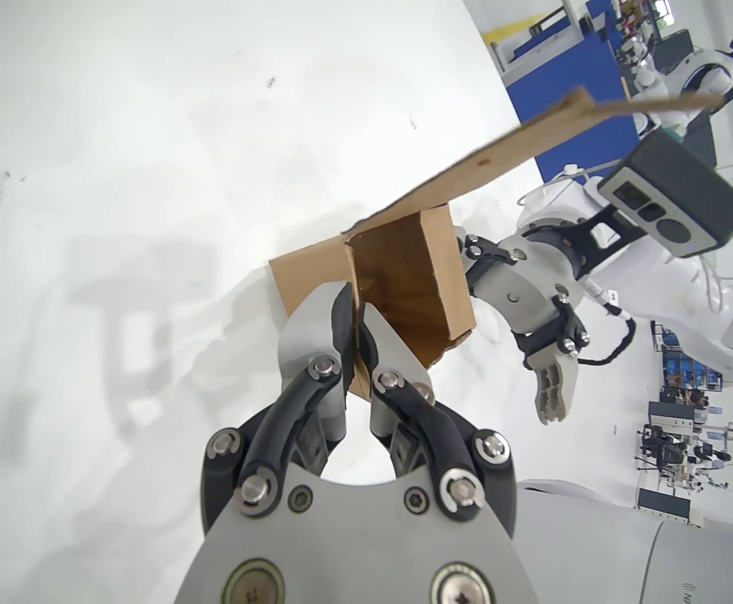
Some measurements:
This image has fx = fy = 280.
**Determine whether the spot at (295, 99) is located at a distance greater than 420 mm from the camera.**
Nope

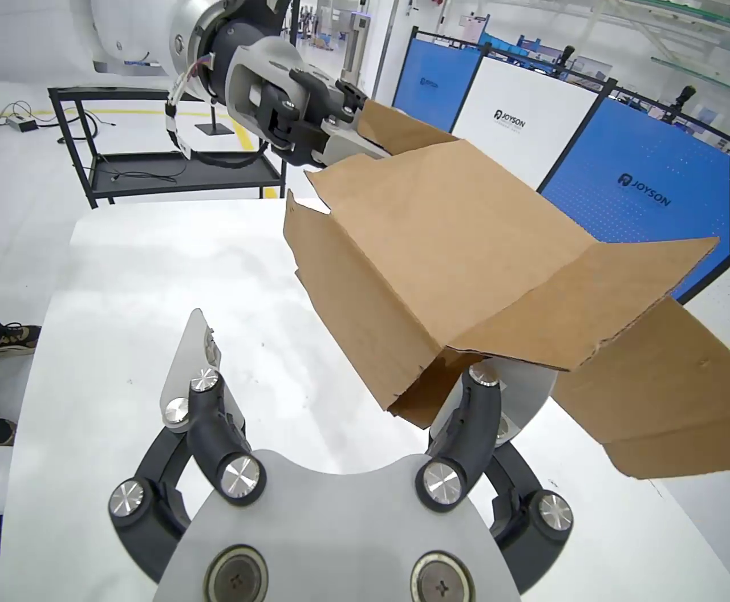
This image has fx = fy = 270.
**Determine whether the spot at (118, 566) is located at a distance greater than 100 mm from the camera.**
Yep

